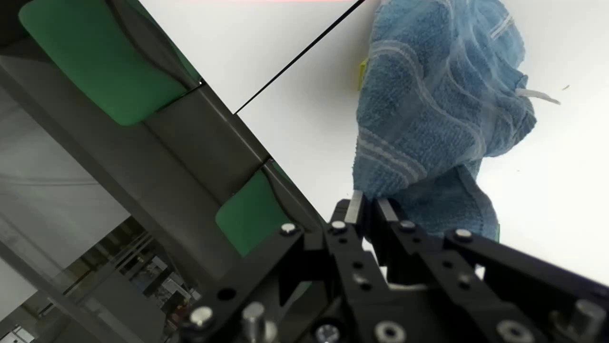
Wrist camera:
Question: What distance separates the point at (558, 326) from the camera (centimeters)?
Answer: 9.0 cm

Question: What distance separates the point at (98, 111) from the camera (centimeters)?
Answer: 156.1 cm

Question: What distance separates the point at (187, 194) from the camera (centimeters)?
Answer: 172.0 cm

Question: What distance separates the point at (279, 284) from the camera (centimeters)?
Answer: 10.9 cm

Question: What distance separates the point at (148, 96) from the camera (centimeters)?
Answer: 112.6 cm

